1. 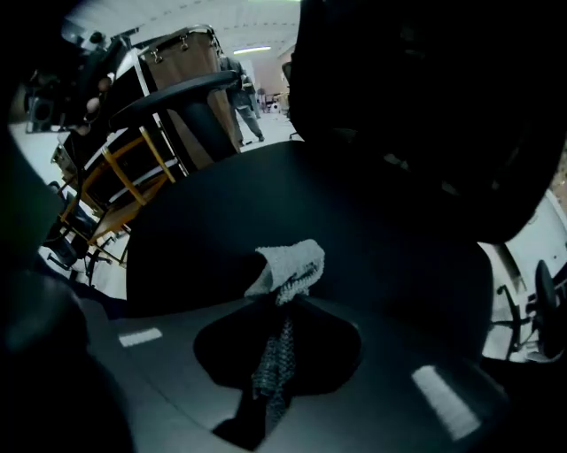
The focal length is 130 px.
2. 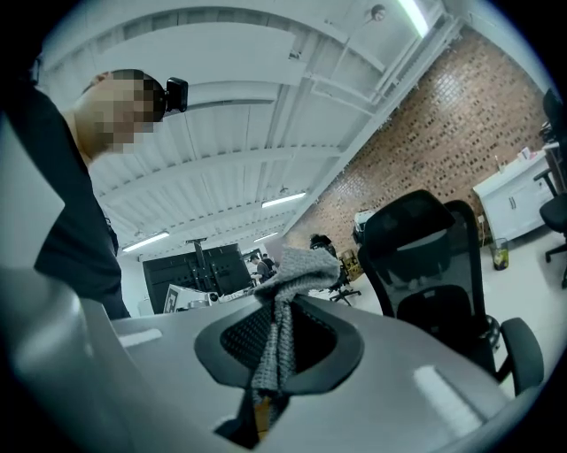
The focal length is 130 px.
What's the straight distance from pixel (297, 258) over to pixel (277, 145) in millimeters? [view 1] 276 millimetres
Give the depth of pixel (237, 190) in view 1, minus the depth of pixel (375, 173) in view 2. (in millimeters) -1953 millimetres
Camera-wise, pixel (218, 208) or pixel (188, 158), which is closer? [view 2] pixel (188, 158)
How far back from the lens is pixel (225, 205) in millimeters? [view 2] 2908 millimetres
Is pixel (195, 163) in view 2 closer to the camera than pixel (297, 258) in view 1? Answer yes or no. no
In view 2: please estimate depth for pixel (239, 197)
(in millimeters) 2854 millimetres
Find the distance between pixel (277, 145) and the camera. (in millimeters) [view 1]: 281 millimetres
